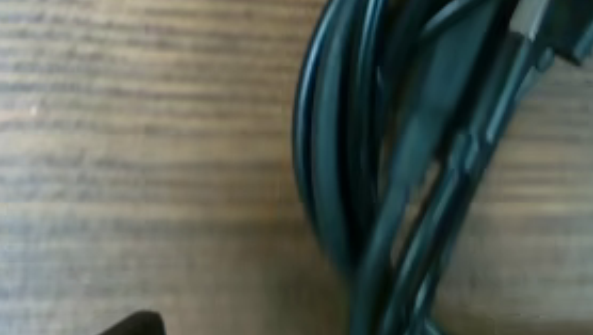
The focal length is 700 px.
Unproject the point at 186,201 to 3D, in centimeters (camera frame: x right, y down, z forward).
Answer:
(-1.8, 0.6, 12.6)

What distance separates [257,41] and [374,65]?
2.4 cm

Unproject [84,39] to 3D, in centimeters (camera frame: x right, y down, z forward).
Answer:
(-3.3, -2.1, 11.7)

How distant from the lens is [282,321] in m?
0.13

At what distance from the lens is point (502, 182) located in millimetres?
127

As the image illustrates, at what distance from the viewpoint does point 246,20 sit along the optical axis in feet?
0.38

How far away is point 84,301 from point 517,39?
87mm

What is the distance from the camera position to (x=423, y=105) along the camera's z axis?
0.11 meters

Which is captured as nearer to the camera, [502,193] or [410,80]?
[410,80]

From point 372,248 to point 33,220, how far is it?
57 mm

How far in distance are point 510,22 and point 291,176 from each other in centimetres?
4.7

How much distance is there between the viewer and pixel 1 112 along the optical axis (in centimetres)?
12.0

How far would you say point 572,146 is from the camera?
0.413 ft

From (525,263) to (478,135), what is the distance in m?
0.04

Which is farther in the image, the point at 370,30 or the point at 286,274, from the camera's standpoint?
the point at 286,274

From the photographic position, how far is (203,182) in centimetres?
12.5

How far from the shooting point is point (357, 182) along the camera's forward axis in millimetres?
111

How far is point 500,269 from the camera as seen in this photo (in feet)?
0.43

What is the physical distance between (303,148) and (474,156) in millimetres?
27

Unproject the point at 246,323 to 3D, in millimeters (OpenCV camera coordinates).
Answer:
(-8, 28, 133)
